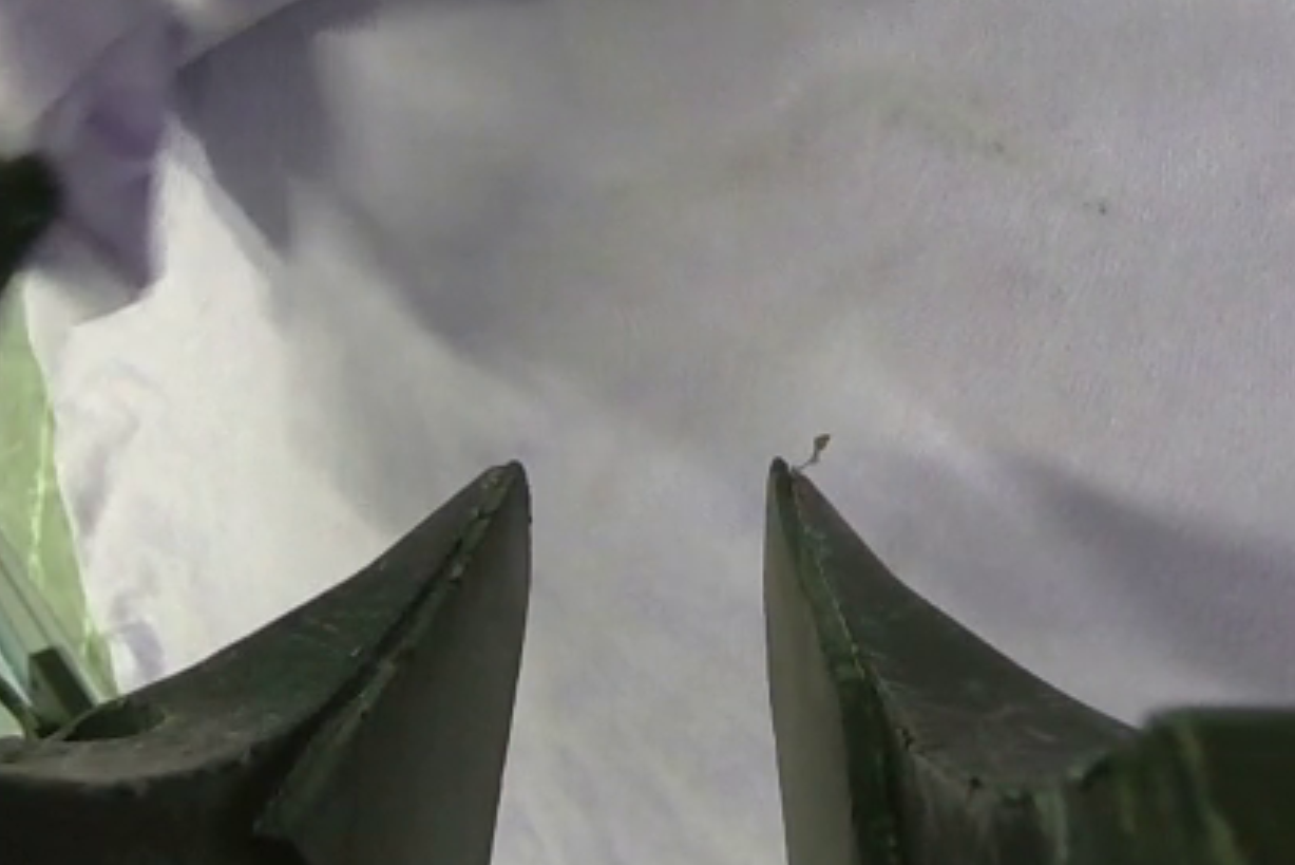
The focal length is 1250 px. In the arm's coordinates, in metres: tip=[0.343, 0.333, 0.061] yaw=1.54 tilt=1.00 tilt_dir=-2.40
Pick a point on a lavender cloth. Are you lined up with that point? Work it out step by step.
Lavender cloth: pixel (1052, 49)
Spot straight below the gripper: (870, 430)
Offset right in the picture ≈ 0.026 m
Offset up in the picture ≈ 0.053 m
Picture right, in the arm's axes = (cos(yaw), sin(yaw)) = (cos(1.54), sin(1.54)) = (0.031, 1.000)
Picture up, in the arm's axes = (-sin(yaw), cos(yaw)) = (-1.000, 0.031)
Move = offset right × picture right + offset up × picture up = 0.026 × (0.031, 1.000) + 0.053 × (-1.000, 0.031) = (-0.052, 0.028) m
Target = tip + move = (0.343, 0.333) + (-0.052, 0.028) = (0.291, 0.361) m
Length of the move = √((-0.052)² + 0.028²) = 0.059 m
Lined up (within 0.02 m)? 0.059 ≥ 0.02, so no
